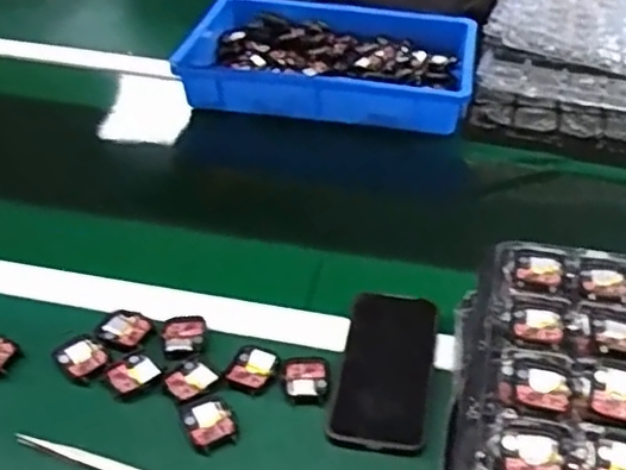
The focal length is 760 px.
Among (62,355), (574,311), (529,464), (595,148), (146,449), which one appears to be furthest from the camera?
(595,148)

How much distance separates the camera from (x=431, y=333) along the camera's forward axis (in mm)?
671

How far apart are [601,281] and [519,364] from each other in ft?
0.353

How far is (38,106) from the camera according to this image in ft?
3.734

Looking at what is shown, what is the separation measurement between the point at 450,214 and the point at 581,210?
0.178 metres

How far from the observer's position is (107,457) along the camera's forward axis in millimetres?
586

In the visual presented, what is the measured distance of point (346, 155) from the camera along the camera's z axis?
1.044m

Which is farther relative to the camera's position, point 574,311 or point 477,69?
point 477,69

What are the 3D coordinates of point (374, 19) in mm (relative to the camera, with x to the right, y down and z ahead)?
(91, -318, 1136)

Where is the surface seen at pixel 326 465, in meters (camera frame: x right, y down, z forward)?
(0.011, 0.178, 0.584)

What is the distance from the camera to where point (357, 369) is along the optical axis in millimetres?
654

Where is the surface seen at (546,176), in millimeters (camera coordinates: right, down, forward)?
(298, -74, 956)

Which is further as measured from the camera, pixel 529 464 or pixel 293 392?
pixel 293 392

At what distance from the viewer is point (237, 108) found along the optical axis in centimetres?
102.5

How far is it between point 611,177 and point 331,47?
43.4cm

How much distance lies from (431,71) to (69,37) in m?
0.734

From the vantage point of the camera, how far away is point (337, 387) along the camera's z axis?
0.636m

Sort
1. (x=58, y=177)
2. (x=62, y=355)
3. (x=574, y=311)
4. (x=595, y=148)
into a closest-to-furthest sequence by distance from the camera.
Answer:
1. (x=574, y=311)
2. (x=62, y=355)
3. (x=595, y=148)
4. (x=58, y=177)

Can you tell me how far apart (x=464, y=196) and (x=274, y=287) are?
1.218 ft

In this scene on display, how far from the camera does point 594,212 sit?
102.4 cm

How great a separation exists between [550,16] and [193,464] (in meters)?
0.731

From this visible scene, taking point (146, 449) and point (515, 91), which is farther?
point (515, 91)

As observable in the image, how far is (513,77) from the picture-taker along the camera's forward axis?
0.981 metres
